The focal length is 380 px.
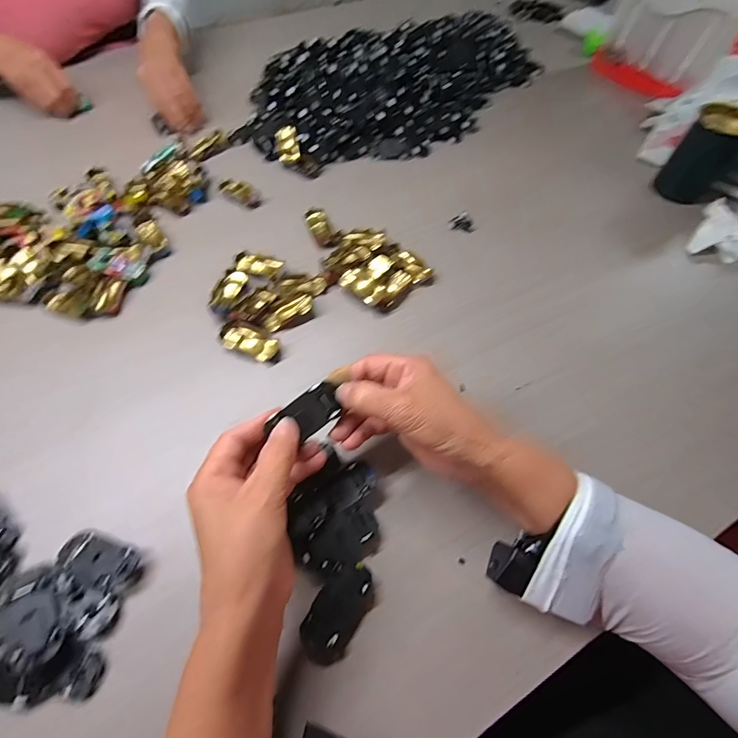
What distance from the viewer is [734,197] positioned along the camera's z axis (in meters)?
0.546

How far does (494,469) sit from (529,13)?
1.142 meters

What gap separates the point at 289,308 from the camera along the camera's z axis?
436mm

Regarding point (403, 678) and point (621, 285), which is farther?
point (621, 285)

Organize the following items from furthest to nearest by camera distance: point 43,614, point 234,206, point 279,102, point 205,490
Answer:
point 279,102 → point 234,206 → point 43,614 → point 205,490

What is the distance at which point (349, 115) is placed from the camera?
1.896 feet

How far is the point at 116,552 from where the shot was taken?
305 mm

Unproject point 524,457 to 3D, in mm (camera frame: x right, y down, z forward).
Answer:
(111, 64, 271)

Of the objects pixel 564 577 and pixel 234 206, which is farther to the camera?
pixel 234 206

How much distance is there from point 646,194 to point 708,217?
83 millimetres

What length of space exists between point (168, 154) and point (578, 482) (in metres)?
0.666

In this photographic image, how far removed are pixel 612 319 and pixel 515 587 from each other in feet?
1.550

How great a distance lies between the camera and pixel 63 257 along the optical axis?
46.2cm

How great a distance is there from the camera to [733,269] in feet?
1.579

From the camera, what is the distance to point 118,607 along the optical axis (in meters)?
0.292

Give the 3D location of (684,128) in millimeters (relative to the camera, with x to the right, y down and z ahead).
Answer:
(447, -341, 537)

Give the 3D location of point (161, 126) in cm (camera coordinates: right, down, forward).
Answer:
(-33.6, -39.3, 61.5)

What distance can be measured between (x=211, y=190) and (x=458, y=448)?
501 millimetres

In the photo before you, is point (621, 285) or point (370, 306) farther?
point (621, 285)

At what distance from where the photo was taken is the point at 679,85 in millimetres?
660

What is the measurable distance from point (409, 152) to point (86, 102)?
56.1 cm

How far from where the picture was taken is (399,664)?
0.948 feet

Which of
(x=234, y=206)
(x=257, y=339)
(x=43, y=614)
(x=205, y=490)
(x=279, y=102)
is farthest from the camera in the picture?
(x=279, y=102)
